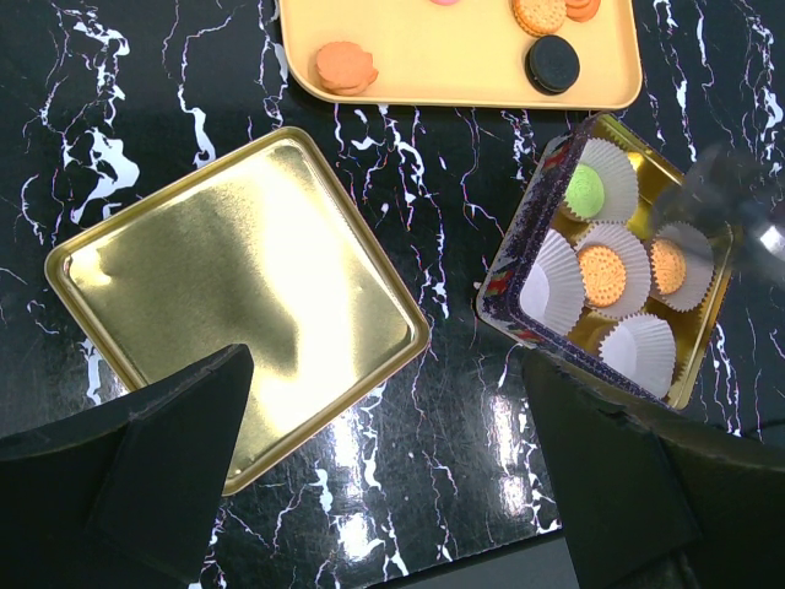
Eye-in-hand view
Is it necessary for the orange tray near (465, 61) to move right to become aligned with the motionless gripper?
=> no
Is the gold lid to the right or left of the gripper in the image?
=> left
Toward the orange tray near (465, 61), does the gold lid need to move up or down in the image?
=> up
